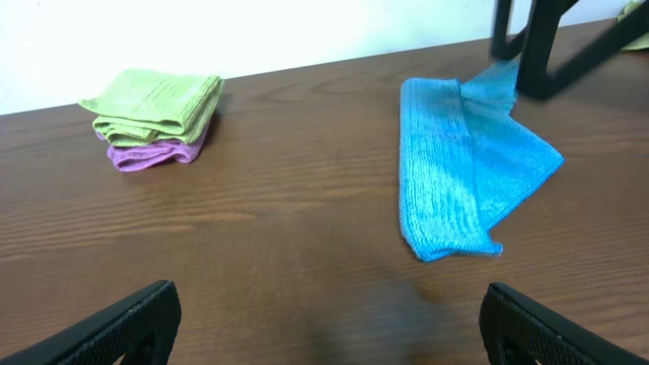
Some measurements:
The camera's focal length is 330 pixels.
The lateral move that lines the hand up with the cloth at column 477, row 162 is 6.0 in to the right.
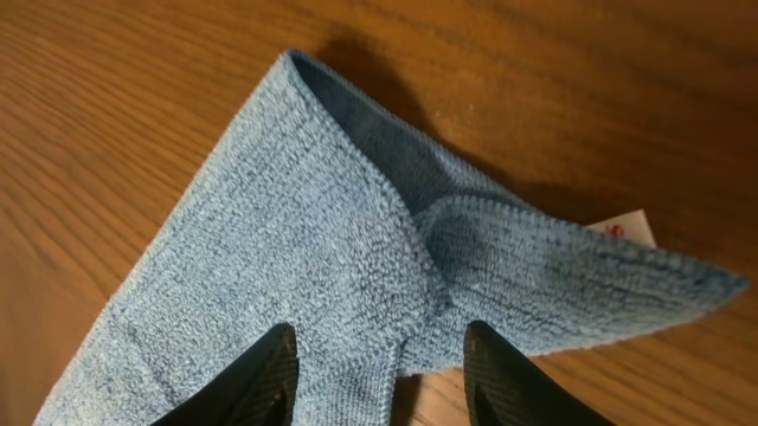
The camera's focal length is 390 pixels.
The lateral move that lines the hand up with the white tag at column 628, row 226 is 3.1 in to the right.
